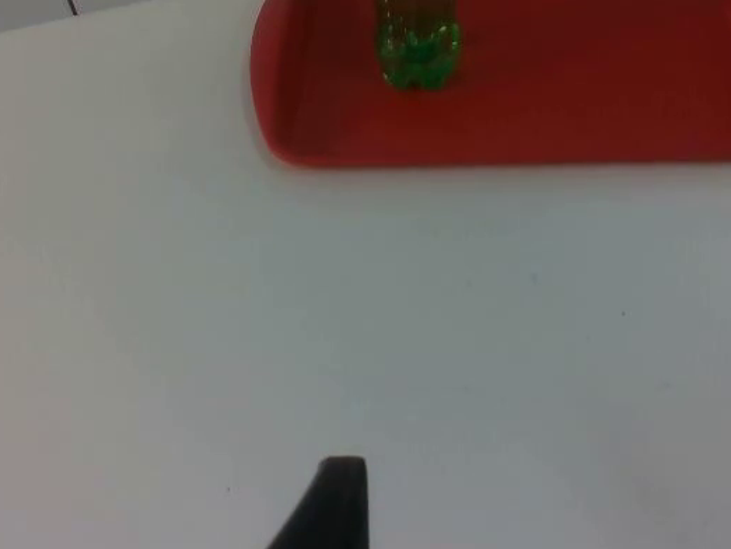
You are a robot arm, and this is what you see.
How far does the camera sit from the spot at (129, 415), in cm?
46.9

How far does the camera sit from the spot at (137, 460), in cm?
45.1

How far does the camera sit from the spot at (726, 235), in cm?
50.6

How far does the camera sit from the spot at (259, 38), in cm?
62.7

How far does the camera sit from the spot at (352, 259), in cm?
52.4

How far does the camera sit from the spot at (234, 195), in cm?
57.1

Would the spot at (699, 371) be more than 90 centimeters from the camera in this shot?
No

